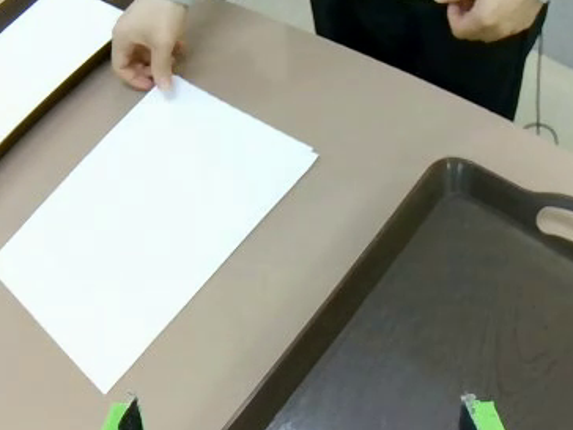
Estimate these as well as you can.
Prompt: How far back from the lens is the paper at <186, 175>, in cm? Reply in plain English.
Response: The distance between the lens and the paper at <186, 175> is 55.3 centimetres.

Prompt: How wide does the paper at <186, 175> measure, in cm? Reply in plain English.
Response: Edge to edge, the paper at <186, 175> spans 29.5 centimetres.

